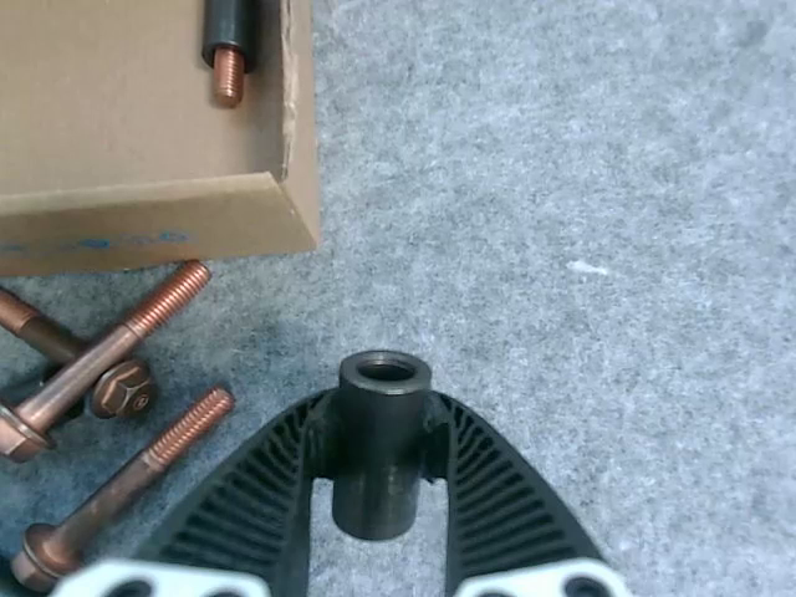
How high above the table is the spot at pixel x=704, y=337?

Its height is 0mm.

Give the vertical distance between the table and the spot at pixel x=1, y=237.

Its height is 39mm.

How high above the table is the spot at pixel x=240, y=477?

It's 83mm up.

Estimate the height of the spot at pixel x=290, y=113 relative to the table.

Its height is 48mm.

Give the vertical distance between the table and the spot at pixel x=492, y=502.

Its height is 81mm.

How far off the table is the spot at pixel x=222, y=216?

It's 39mm up.

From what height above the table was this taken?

It's 178mm up.

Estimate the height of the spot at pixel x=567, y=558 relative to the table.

Its height is 91mm.

